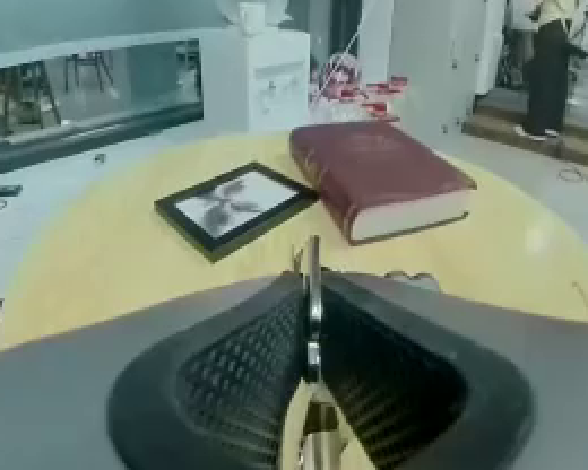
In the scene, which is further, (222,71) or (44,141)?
(44,141)

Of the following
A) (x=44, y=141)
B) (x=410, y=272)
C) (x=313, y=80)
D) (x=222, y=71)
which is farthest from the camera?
(x=313, y=80)

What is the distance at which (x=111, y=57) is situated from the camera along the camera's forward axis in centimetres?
123.4

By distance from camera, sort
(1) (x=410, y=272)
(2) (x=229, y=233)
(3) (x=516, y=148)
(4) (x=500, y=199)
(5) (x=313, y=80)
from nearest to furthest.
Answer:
(1) (x=410, y=272), (2) (x=229, y=233), (4) (x=500, y=199), (5) (x=313, y=80), (3) (x=516, y=148)

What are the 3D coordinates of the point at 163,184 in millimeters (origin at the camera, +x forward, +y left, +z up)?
(429, 169, 59)

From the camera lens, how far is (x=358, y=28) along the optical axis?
199.3cm

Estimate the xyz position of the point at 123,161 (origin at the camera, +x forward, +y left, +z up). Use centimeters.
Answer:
(118.7, 63.9, 24.3)

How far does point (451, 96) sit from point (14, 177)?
91.63 inches

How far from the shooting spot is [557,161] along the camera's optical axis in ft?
6.605

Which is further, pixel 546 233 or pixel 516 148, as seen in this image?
pixel 516 148

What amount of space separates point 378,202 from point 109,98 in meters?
1.469

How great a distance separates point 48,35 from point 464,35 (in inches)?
89.53

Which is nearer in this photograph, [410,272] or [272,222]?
[410,272]

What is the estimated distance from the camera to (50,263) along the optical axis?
310 mm

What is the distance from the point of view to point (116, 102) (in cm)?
138.1

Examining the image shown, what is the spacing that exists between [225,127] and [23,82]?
2.744 ft

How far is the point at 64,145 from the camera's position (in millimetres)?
1177

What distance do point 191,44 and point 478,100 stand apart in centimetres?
242.2

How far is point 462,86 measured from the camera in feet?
6.831

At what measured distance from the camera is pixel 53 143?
1.169 m

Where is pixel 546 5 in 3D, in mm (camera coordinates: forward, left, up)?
(1622, -1753, 1403)

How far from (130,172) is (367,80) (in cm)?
210.1

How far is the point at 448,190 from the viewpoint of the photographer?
1.158 ft
